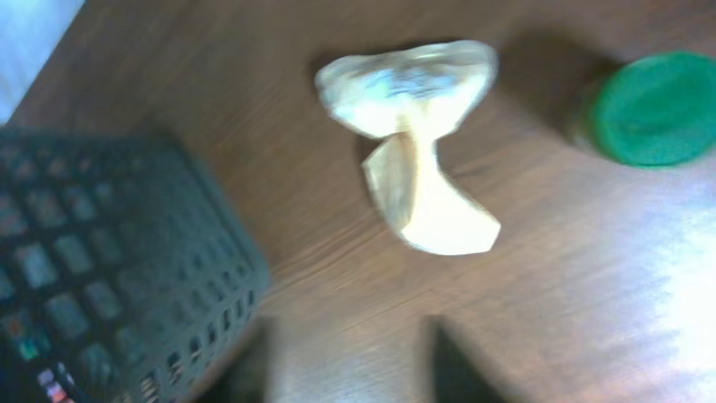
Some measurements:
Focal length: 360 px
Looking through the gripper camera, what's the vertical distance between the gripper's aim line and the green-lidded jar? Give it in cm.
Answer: up 2.7 cm
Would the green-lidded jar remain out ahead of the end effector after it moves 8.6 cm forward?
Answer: yes
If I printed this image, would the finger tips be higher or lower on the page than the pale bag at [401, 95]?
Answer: lower
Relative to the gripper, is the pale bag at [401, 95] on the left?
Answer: no
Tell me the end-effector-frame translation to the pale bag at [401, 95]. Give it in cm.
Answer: right 3.2 cm; up 3.1 cm; forward 19.7 cm
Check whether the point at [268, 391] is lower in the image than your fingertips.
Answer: yes
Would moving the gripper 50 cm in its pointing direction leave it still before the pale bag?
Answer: no
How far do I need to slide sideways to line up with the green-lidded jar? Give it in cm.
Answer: right 17.0 cm
